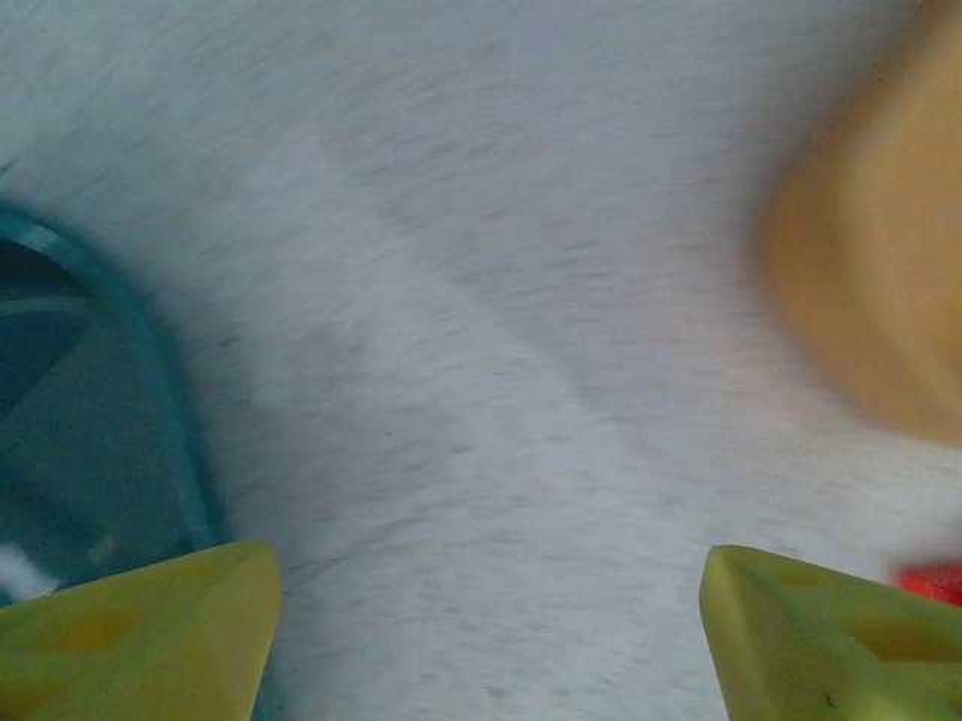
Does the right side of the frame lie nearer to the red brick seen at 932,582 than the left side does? yes
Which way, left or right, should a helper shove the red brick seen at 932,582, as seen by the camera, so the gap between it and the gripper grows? right
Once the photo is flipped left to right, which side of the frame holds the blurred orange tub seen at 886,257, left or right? left
